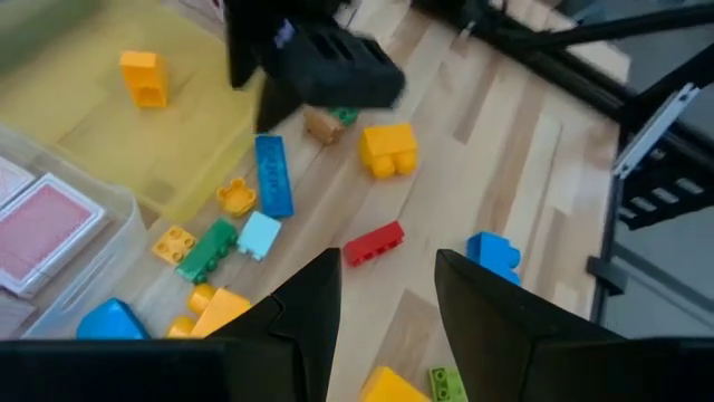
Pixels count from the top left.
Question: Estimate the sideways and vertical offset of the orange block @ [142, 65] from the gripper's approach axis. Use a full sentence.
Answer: The in-plane displacement from the gripper axis to the orange block @ [142, 65] amounts to 22.7 centimeters left and 6.4 centimeters up.

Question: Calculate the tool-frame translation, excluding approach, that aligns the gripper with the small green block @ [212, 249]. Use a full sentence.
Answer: The alignment correction needed for the small green block @ [212, 249] in the end effector's frame is 14.9 centimeters left and 10.0 centimeters down.

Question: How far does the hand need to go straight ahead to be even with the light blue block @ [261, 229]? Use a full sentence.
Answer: The light blue block @ [261, 229] lies ahead of the gripper tips, along the gripper axis, by 24.5 centimeters.

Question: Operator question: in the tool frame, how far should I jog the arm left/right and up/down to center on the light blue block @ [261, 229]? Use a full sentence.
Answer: The in-plane displacement from the gripper axis to the light blue block @ [261, 229] amounts to 11.2 centimeters left and 9.6 centimeters down.

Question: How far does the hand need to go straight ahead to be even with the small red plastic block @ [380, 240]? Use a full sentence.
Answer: The small red plastic block @ [380, 240] lies ahead of the gripper tips, along the gripper axis, by 25.4 centimeters.

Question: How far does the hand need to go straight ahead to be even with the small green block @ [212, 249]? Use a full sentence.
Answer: The small green block @ [212, 249] lies ahead of the gripper tips, along the gripper axis, by 20.7 centimeters.

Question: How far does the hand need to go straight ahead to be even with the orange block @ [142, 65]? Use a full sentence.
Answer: The orange block @ [142, 65] lies ahead of the gripper tips, along the gripper axis, by 28.4 centimeters.

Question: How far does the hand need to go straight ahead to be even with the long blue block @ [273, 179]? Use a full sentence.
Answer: The long blue block @ [273, 179] lies ahead of the gripper tips, along the gripper axis, by 28.9 centimeters.

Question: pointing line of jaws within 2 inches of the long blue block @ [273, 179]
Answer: No.

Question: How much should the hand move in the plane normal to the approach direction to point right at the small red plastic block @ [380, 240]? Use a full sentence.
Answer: The in-plane displacement from the gripper axis to the small red plastic block @ [380, 240] amounts to 1.2 centimeters right and 11.3 centimeters down.

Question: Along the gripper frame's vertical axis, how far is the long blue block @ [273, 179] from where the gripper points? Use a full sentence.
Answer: The up/down offset of the long blue block @ [273, 179] from the tool axis, in the gripper frame, is 5.5 centimeters down.

